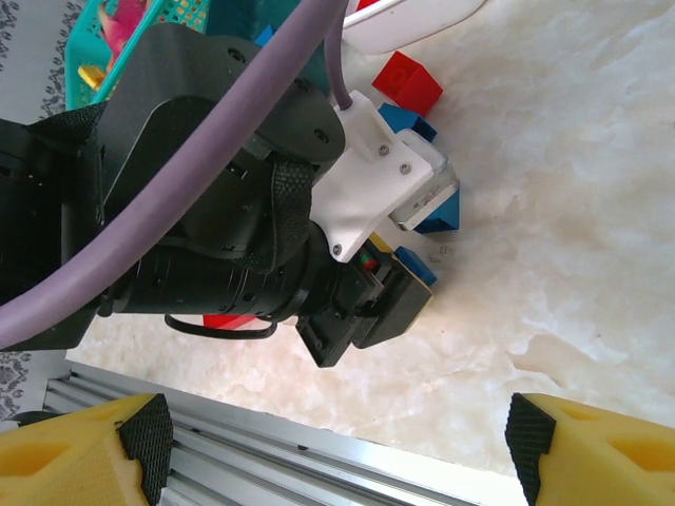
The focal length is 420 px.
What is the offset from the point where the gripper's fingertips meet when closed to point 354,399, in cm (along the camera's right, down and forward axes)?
(1.3, 7.6, 23.4)

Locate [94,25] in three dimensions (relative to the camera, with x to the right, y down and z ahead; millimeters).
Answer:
(-409, -390, 690)

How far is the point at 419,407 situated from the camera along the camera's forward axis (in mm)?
293

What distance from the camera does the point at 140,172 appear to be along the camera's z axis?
0.12 metres

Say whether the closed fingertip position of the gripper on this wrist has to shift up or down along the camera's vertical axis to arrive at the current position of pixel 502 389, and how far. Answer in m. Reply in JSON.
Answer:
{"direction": "down", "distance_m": 0.048}

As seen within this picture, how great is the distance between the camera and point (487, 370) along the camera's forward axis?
269 millimetres

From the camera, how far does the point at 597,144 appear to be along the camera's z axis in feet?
0.84

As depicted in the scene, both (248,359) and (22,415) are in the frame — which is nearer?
(248,359)

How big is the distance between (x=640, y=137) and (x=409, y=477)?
0.26 meters

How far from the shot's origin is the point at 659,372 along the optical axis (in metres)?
0.21

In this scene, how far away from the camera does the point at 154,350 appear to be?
0.53m

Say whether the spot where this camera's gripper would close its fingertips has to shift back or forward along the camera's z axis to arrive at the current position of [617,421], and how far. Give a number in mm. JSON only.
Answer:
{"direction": "back", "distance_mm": 19}

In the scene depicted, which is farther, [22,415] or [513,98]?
[22,415]

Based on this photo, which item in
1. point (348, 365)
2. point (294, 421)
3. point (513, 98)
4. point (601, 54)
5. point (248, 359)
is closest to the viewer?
point (601, 54)

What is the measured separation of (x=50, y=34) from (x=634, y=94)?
0.93m

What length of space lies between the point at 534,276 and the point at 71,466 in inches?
10.27

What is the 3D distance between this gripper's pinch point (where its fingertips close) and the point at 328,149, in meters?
0.08

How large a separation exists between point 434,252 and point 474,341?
7.1cm

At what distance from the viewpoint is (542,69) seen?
0.939 ft

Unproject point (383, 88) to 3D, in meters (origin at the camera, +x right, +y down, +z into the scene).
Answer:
(0.036, -0.132, 0.322)

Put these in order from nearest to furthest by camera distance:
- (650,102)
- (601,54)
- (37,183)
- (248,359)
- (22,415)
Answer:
(37,183), (650,102), (601,54), (248,359), (22,415)

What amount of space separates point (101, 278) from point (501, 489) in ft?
0.86

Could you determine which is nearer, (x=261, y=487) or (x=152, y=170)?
(x=152, y=170)

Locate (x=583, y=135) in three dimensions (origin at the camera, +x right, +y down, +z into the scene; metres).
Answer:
(0.156, -0.077, 0.261)

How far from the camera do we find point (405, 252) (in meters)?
0.30

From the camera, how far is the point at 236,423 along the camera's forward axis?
1.344 ft

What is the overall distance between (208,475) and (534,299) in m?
0.36
